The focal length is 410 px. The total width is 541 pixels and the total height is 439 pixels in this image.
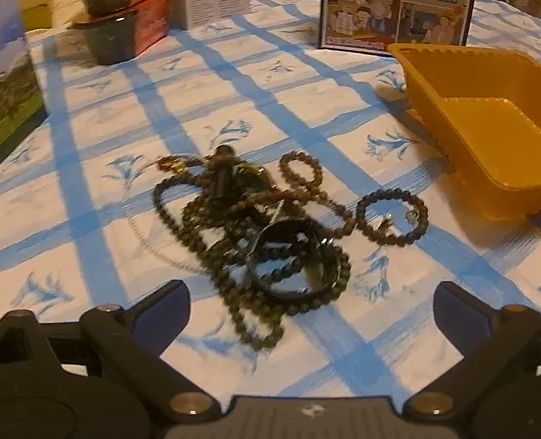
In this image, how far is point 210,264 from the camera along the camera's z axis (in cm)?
29.0

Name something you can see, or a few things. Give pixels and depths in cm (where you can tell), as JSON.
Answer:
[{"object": "beads", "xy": [263, 221], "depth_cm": 30.7}, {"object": "black bangle", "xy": [293, 260]}, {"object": "table", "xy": [114, 100], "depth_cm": 48.6}]

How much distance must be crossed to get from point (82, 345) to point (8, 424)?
0.126ft

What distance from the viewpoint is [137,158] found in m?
0.396

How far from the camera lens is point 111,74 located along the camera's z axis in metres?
0.547

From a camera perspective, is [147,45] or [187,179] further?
[147,45]

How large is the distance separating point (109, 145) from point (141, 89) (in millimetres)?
129

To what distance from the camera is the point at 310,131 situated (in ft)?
1.371

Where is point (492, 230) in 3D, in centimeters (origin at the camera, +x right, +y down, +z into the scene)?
(18.2, 1.2, 30.5)

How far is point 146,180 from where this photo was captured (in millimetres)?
372

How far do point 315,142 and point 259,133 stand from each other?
6.0 centimetres

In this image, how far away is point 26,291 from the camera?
28.1 cm

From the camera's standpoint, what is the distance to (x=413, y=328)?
0.249 meters

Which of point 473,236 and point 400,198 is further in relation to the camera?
point 400,198

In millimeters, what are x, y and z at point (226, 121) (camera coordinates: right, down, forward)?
(-49, -107, 439)

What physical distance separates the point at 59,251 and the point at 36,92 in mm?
251

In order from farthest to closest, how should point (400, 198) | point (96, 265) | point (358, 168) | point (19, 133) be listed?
1. point (19, 133)
2. point (358, 168)
3. point (400, 198)
4. point (96, 265)

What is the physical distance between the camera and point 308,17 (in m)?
0.695
